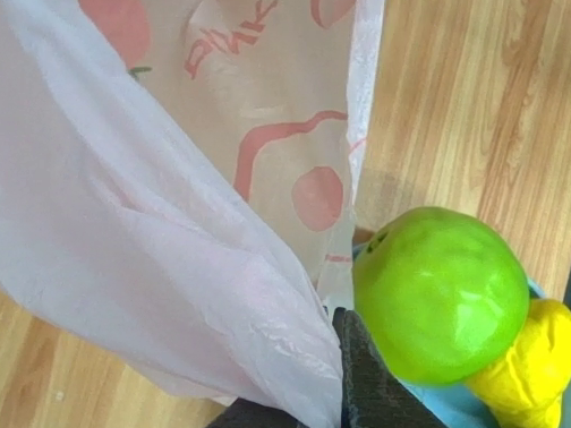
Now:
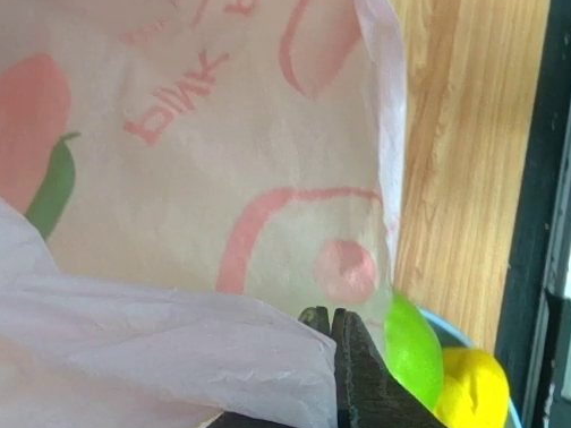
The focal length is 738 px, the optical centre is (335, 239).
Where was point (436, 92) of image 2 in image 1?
[527, 65]
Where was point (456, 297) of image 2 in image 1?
[529, 256]
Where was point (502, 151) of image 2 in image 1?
out of view
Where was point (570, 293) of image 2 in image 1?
out of view
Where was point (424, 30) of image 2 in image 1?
[521, 7]
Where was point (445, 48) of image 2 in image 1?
[539, 26]
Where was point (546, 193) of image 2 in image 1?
out of view
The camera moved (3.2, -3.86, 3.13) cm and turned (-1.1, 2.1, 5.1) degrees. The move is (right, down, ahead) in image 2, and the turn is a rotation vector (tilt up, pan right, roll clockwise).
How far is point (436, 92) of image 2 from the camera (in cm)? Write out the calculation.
Match in image 1: (527, 65)
Lens distortion: small
With the camera's turn undone = (527, 65) rotated by (1.1, -2.1, -5.1) degrees = (483, 36)
Shift in y = 36 - 92 = -56 px
Pixels from centre = 36 - 239 = -203 px
Depth = (focal length · move down - pixels from centre · move ahead) / shift = (738 · (-3.86) - (-203) · 3.13) / (-56) = (-2848.68 - (-635.39)) / (-56) = -2213.29 / (-56) = 39.5 cm
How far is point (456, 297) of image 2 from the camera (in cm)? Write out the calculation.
Match in image 1: (529, 256)
Lens distortion: small
With the camera's turn undone = (529, 256) rotated by (1.1, -2.1, -5.1) degrees = (500, 226)
Shift in y = 226 - 297 = -71 px
Pixels from centre = 226 - 239 = -13 px
Depth = (focal length · move down - pixels from centre · move ahead) / shift = (738 · (-3.86) - (-13) · 3.13) / (-71) = (-2848.68 - (-40.69)) / (-71) = -2807.99 / (-71) = 39.5 cm
